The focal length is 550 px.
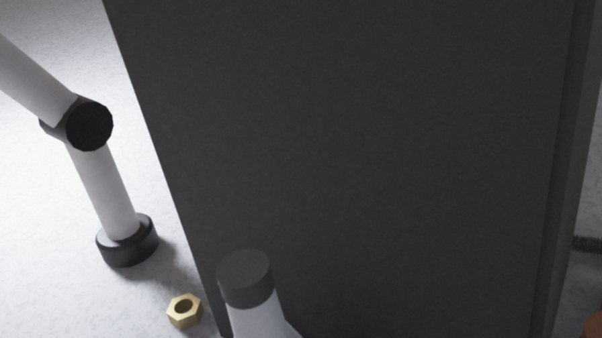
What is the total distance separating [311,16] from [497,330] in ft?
0.744

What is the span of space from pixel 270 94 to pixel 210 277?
0.223m

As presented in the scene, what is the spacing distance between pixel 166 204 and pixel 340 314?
0.399m

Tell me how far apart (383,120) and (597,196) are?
0.463 meters

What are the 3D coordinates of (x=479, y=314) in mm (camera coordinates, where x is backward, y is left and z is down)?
(-350, -113, 93)

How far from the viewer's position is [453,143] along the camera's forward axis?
288mm

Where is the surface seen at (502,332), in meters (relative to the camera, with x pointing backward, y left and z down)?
(-0.350, -0.127, 0.104)

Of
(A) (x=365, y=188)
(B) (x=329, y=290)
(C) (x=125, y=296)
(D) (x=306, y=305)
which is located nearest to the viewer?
(A) (x=365, y=188)

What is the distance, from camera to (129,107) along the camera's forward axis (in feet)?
3.367

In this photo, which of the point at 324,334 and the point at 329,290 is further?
the point at 324,334

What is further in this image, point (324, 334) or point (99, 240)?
point (99, 240)

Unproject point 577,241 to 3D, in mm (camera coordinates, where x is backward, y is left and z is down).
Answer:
(-563, -281, 74)

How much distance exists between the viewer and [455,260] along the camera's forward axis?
1.096 ft

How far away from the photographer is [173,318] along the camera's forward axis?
1.857 feet

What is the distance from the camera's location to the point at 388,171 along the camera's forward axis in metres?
0.320

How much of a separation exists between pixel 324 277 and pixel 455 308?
0.098 metres

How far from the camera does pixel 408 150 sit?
30.5 cm

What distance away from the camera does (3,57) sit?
1.617 ft

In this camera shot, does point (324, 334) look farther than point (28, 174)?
No

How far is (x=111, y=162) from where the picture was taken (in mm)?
611

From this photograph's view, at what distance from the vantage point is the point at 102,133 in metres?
0.580

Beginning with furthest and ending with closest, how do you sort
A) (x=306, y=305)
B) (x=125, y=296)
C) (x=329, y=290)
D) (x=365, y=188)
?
(x=125, y=296), (x=306, y=305), (x=329, y=290), (x=365, y=188)

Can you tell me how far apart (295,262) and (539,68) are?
234 millimetres
